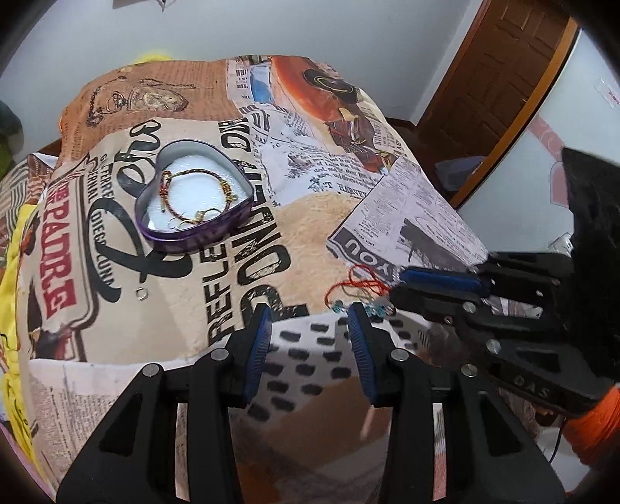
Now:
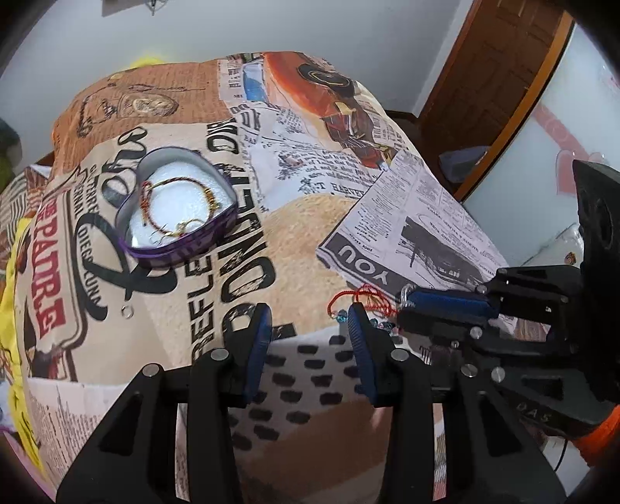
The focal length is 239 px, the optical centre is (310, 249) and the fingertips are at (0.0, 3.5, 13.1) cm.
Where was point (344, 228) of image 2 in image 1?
[349, 224]
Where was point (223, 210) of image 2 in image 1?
[238, 202]
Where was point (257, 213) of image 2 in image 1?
[269, 207]
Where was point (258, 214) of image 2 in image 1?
[270, 208]
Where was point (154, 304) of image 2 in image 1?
[170, 287]
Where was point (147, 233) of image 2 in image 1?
[165, 220]
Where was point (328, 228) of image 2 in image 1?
[336, 223]
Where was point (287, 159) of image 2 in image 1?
[296, 159]
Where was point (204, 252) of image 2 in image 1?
[219, 240]
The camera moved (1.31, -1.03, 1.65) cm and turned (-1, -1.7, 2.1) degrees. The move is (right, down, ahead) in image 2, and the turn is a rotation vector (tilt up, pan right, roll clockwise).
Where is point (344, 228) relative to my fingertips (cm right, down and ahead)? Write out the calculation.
Match in image 1: (349, 224)
Lens distortion: too large to triangulate
Estimated depth: about 19.8 cm
Right of the camera = (x - centre x) * depth / focal length = (344 - 310) * 19.8 / 239 = 2.8 cm
Down from the camera = (y - centre y) * depth / focal length = (228 - 249) * 19.8 / 239 = -1.7 cm
From the fingertips = (right, down, depth) - fingertips = (2.8, -1.7, 19.8) - (0.0, 3.5, 13.1) = (2.8, -5.2, 6.7) cm
Between the fingers? no
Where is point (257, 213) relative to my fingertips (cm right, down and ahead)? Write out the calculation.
Match in image 1: (269, 207)
Lens distortion: small
Corrected for the turn = (269, 207) rotated by (1, 1.7, -2.1) degrees = (275, 204)
Disparity in x = 275 - 257 = 18 px
Pixels from centre = 275 - 310 = -35 px
Depth = (focal length * move right - pixels from centre * move ahead) / disparity = (239 * 1.31 - (-35) * 1.65) / 18 = (313.09 - (-57.75)) / 18 = 370.84 / 18 = 20.6 cm
Right of the camera: about -4.7 cm
Down from the camera: about -3.2 cm
From the fingertips = (right, down, depth) - fingertips = (-4.7, -3.2, 20.6) - (0.0, 3.5, 13.1) = (-4.7, -6.7, 7.5) cm
Between the fingers? no
